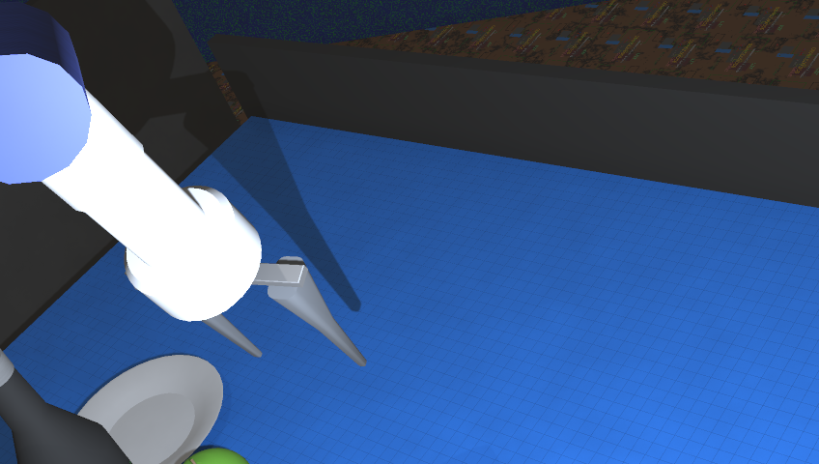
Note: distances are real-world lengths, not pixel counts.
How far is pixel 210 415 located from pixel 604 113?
50.3 centimetres

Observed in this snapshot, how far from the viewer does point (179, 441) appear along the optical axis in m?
1.154

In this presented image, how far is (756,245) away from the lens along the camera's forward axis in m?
1.082

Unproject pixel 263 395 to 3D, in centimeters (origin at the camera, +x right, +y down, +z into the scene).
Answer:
(-14.9, 16.6, 116.8)

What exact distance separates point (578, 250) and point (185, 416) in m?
0.436

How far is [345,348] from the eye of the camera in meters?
0.707

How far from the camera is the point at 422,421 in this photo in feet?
3.485

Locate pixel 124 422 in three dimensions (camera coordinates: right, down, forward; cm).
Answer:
(-30.0, 20.0, 120.7)

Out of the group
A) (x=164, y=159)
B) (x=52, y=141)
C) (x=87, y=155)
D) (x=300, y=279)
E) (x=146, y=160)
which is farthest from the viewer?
(x=164, y=159)

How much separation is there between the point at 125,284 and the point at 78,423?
1.759ft

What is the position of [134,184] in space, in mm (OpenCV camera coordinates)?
(-133, -23, 555)

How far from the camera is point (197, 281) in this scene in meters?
0.602

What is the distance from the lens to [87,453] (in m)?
0.884

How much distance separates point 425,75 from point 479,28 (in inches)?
79.80

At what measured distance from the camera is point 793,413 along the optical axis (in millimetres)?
925

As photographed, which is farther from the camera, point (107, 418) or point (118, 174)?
point (107, 418)

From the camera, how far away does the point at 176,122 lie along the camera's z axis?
63.81 inches

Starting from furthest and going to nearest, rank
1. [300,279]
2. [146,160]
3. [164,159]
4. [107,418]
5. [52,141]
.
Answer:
[164,159]
[107,418]
[300,279]
[146,160]
[52,141]

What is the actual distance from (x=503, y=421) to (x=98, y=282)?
635 millimetres

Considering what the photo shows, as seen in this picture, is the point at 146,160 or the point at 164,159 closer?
the point at 146,160

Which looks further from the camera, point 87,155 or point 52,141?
point 87,155

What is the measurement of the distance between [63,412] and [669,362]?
0.513 metres

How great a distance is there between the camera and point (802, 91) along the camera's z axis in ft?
3.372
